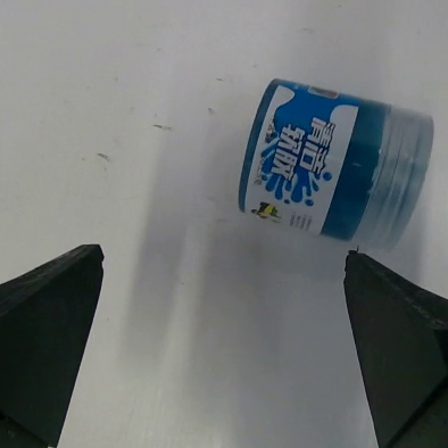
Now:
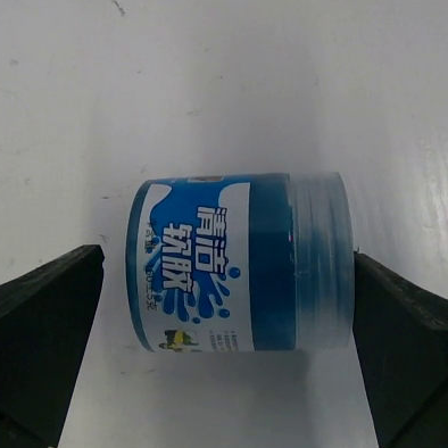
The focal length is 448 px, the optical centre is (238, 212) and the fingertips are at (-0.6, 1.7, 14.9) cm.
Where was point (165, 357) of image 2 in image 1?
[248, 218]
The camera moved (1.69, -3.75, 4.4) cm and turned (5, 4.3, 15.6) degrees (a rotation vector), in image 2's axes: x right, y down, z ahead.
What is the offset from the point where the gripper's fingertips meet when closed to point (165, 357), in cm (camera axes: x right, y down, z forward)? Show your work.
In image 1: (248, 218)
Lens distortion: small
With the camera's turn undone = (248, 218) rotated by (-5, -4.3, -15.6) degrees = (221, 258)
Shift in y = 258 - 357 = -99 px
Pixels from centre = 258 - 212 = 46 px
Depth = (focal length · move down - pixels from centre · move ahead) / shift = (448 · (-3.75) - 46 · 4.4) / (-99) = (-1680 - 202.4) / (-99) = -1882.4 / (-99) = 19.0 cm
Right of the camera = (x - centre x) · depth / focal length = (165 - 238) · 19.0 / 448 = -3.1 cm
Down from the camera = (y - centre y) · depth / focal length = (357 - 212) · 19.0 / 448 = 6.1 cm
Offset = (right, down, depth) - fingertips = (-3.1, 6.1, 19.0) - (-0.6, 1.7, 14.9) = (-2.5, 4.4, 4.1) cm
Would closing now pinch that exact spot? no
